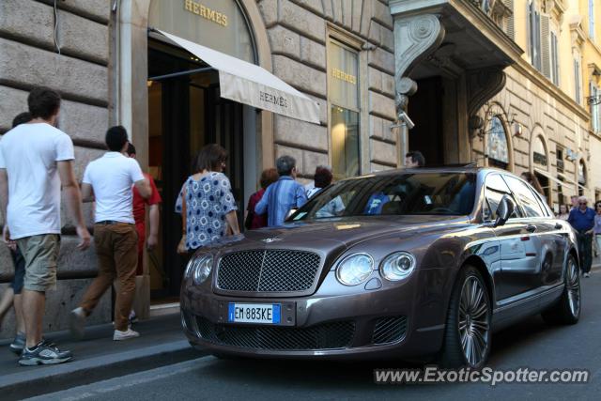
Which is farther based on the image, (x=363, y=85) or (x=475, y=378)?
(x=363, y=85)

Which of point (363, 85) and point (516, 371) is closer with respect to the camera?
point (516, 371)

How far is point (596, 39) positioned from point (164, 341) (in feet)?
120

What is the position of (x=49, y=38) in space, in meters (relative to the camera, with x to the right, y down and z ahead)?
(-2.43, -1.56, 6.65)

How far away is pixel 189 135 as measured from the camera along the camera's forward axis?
9.55 m

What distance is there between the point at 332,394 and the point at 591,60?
34.9m

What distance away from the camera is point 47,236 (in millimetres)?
4555

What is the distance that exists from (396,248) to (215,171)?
2.60m

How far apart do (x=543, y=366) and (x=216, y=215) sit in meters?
2.93

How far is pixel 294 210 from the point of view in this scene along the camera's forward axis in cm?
594

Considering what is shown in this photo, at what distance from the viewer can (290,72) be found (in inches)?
412

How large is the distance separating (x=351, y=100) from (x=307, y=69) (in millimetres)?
1853

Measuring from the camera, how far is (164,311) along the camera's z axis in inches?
307

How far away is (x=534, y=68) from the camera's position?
75.2ft

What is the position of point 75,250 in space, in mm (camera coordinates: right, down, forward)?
(-2189, 484, 6695)

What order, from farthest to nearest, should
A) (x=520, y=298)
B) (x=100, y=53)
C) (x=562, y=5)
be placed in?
(x=562, y=5) > (x=100, y=53) > (x=520, y=298)

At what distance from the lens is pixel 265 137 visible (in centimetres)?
986

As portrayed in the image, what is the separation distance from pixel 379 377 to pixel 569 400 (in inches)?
42.2

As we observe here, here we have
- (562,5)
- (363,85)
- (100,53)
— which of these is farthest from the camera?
(562,5)

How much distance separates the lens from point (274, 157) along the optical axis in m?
10.0

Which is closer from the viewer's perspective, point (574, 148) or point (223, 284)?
point (223, 284)

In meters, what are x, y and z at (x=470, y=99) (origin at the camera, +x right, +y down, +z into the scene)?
(4.49, -2.67, 18.11)

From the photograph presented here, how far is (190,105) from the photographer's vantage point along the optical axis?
973 centimetres
